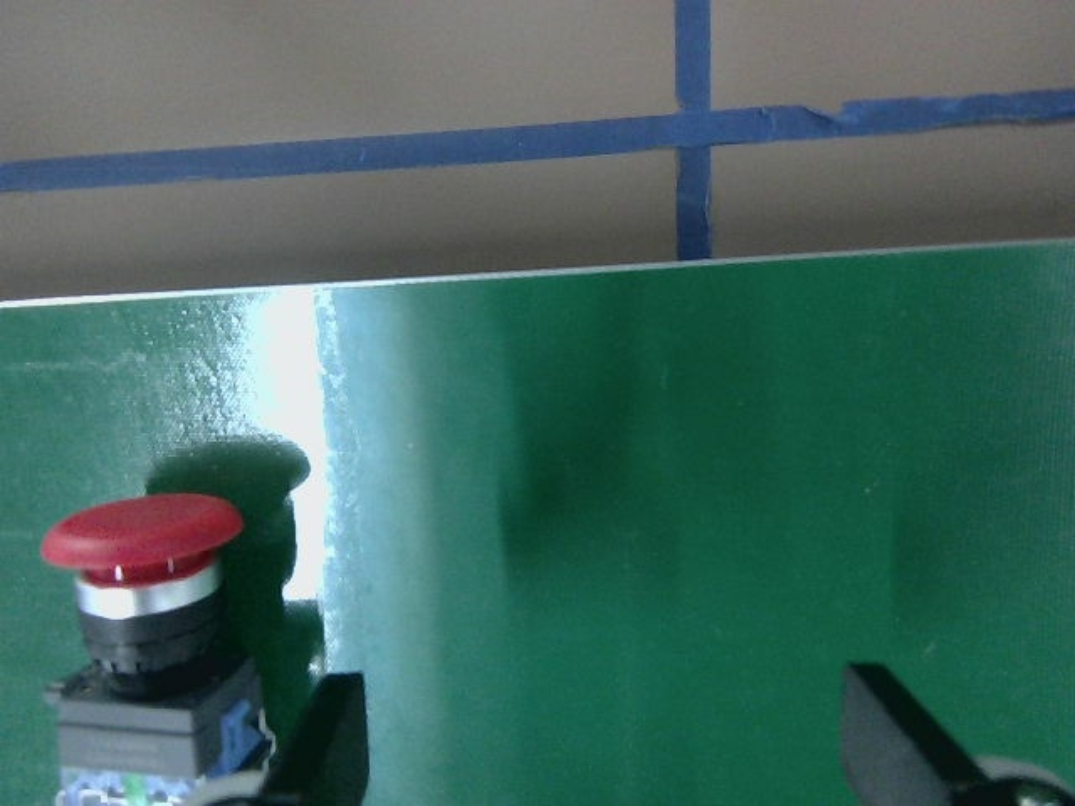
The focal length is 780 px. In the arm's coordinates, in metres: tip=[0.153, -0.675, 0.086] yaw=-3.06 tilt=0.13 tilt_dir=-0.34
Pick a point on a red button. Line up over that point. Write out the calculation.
Red button: at (155, 538)
Going straight down, the gripper lands at: (602, 651)
Gap right in the picture: about -0.093 m
Gap up in the picture: about 0.032 m
Picture right, in the arm's axes = (cos(yaw), sin(yaw)) = (cos(-3.06), sin(-3.06)) = (-0.997, -0.082)
Picture up, in the arm's axes = (-sin(yaw), cos(yaw)) = (0.082, -0.997)
Move = gap right * picture right + gap up * picture up = -0.093 * (-0.997, -0.082) + 0.032 * (0.082, -0.997) = (0.095, -0.024) m
New position = tip + move = (0.153, -0.675) + (0.095, -0.024) = (0.248, -0.699) m
Distance to move = sqrt(0.095^2 + (-0.024)^2) = 0.098 m
Lined up to begin with (within 0.02 m)? 0.098 >= 0.02, so no
